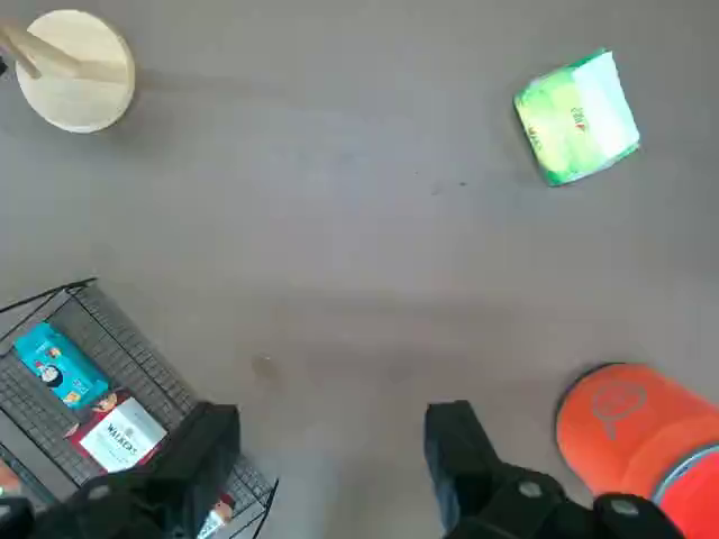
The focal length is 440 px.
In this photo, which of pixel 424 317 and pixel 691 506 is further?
pixel 424 317

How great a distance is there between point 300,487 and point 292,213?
404 mm

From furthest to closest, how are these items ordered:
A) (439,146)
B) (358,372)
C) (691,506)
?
(358,372) > (439,146) > (691,506)

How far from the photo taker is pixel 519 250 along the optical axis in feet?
1.948

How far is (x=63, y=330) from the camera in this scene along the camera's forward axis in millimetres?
613

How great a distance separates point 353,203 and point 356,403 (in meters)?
0.284

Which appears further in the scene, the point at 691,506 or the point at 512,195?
the point at 512,195

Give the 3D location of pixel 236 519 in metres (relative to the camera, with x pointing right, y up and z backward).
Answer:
(-0.190, -0.368, -0.647)

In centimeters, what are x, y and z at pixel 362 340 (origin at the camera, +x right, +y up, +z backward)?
(-0.1, -9.4, -61.2)

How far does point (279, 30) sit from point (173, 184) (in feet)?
0.806

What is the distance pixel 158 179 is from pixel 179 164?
0.035 m

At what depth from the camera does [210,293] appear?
1.987 feet

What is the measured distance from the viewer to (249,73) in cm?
56.6

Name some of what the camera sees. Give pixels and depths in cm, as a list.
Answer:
- worktop (338,248): 59.5 cm
- pack (575,118): 50.6 cm
- orange bin (624,431): 48.7 cm

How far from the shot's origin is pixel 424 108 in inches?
22.43

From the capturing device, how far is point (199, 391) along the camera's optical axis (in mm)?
625

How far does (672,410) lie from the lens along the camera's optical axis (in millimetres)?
471

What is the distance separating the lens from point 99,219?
594mm
